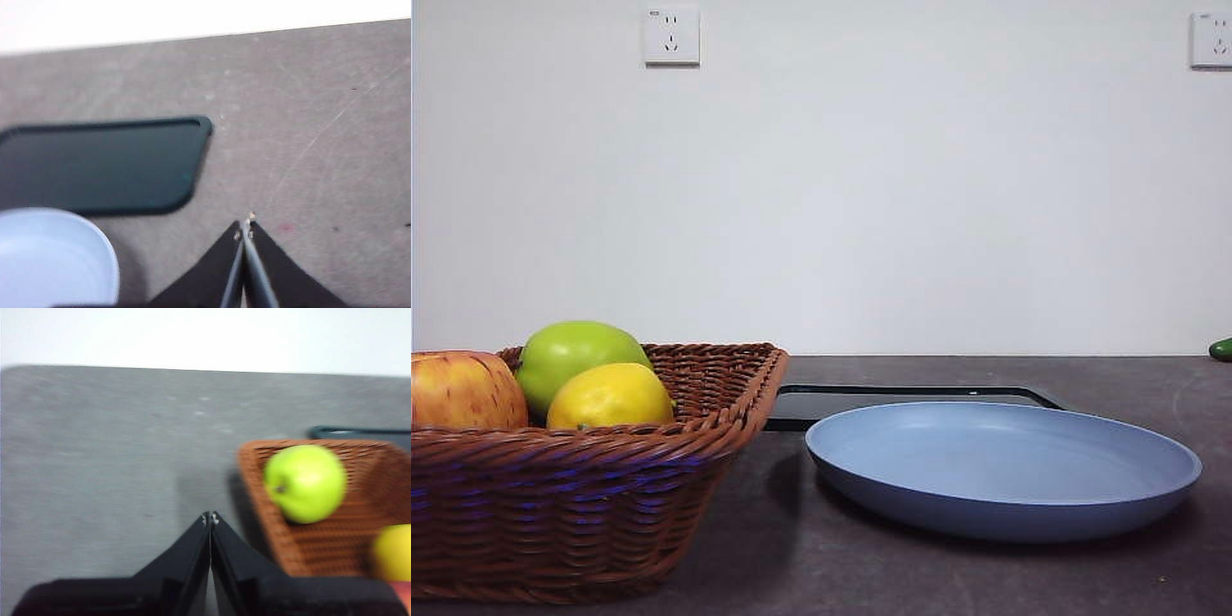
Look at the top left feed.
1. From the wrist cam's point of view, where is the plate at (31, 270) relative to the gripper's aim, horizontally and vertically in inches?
6.4 in to the left; 4.6 in down
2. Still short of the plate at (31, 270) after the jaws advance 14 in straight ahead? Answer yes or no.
no
